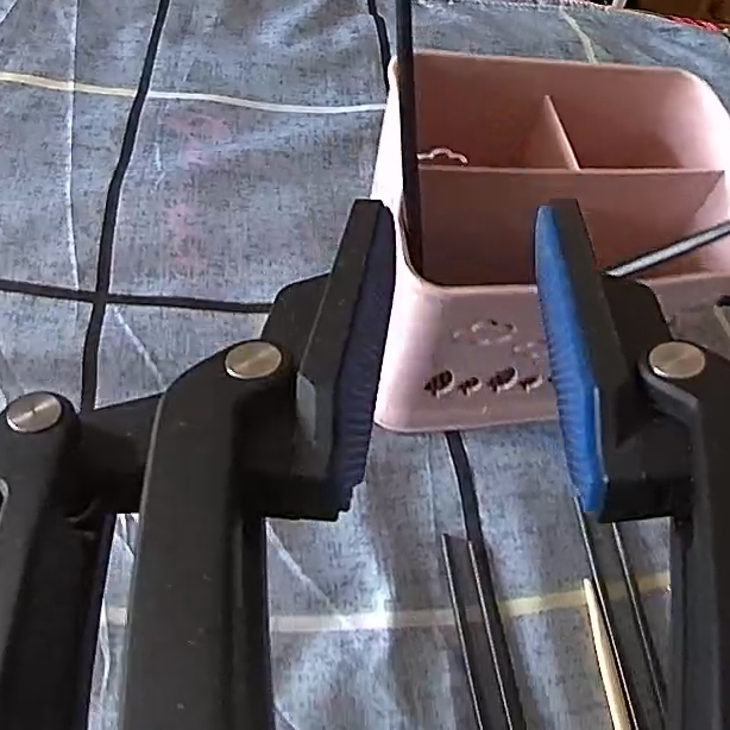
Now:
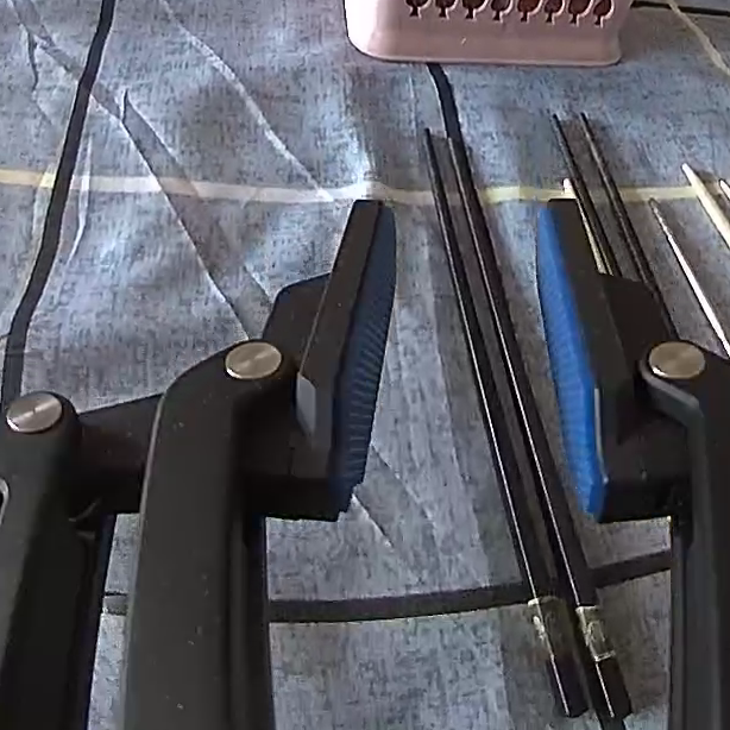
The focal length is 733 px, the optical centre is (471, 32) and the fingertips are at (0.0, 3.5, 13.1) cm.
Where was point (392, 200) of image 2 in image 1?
[412, 625]
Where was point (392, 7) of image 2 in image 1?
[410, 395]
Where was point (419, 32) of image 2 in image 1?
[438, 409]
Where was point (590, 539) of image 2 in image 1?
out of view
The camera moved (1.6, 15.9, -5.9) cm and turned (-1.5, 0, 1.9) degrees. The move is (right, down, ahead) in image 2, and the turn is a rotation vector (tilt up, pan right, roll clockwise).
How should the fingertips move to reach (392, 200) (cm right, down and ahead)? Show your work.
In image 1: (412, 625)
Lens distortion: too large to triangulate
Estimated depth ≈ 27.8 cm
Right of the camera ≈ -3.1 cm
Down from the camera ≈ 6.5 cm
Offset = (right, down, depth) - fingertips = (-3.1, 6.5, 27.8) - (0.0, 3.5, 13.1) = (-3.1, 3.0, 14.7) cm
Between the fingers? no
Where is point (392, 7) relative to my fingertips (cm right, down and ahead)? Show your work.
In image 1: (410, 395)
Lens distortion: too large to triangulate
Estimated depth ≈ 34.7 cm
Right of the camera = (x - centre x) × depth / focal length = (392 - 471) × 34.7 / 733 = -3.7 cm
Down from the camera = (y - centre y) × depth / focal length = (7 - 32) × 34.7 / 733 = -1.2 cm
Offset = (right, down, depth) - fingertips = (-3.7, -1.2, 34.7) - (0.0, 3.5, 13.1) = (-3.7, -4.7, 21.6) cm
Between the fingers? no
